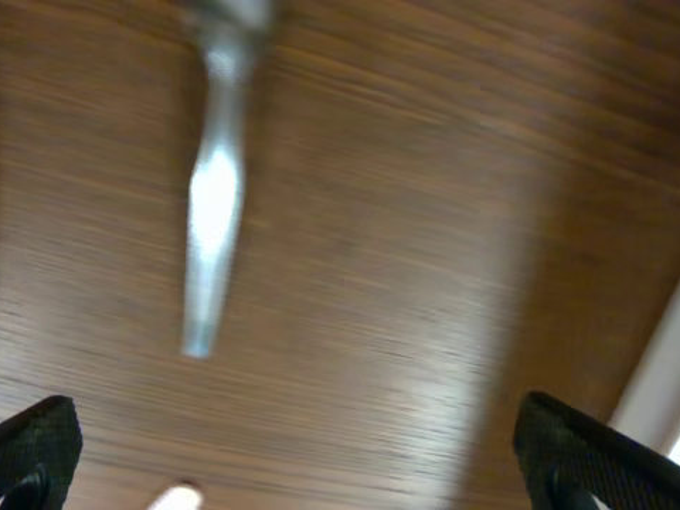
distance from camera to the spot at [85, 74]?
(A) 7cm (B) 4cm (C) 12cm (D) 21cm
(C)
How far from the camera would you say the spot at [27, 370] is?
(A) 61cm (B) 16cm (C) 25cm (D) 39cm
(B)
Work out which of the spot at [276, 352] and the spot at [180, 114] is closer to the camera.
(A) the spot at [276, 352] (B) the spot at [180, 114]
(B)
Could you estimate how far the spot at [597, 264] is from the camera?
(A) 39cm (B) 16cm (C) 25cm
(B)
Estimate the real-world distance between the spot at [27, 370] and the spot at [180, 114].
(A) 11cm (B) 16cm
(A)
